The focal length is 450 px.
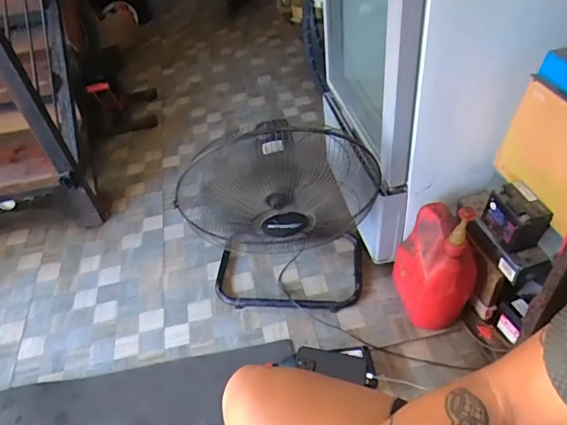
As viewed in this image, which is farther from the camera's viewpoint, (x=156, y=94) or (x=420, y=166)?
(x=156, y=94)

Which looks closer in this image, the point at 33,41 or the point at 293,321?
the point at 293,321

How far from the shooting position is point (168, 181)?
1.613 meters

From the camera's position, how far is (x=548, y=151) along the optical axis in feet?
2.976

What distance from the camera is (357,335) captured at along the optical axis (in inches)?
46.61

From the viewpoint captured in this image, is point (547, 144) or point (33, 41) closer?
point (547, 144)

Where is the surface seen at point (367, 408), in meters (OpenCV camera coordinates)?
(0.094, 0.218, 0.502)

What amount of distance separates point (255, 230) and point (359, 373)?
42.3cm

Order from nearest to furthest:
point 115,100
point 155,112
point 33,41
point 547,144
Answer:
point 547,144 < point 33,41 < point 115,100 < point 155,112

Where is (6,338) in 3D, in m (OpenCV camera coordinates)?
(-0.783, 0.355, 1.275)

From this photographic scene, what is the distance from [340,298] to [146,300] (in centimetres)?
56.9

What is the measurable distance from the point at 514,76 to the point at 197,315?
1.010 meters

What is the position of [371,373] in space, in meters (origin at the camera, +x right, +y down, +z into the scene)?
(0.208, 0.380, 1.068)

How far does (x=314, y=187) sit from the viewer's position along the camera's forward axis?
1158 mm

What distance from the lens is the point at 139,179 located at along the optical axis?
5.771 ft

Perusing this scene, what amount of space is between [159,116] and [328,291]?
3.808 feet

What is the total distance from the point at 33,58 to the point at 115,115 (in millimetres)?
515

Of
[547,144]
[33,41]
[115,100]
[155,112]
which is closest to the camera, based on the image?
[547,144]

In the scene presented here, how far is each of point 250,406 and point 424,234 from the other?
0.643 meters

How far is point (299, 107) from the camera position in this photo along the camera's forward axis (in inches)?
77.46

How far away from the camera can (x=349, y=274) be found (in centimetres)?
132.9

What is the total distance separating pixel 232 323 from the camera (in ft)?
4.114

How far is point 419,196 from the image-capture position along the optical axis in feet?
3.870
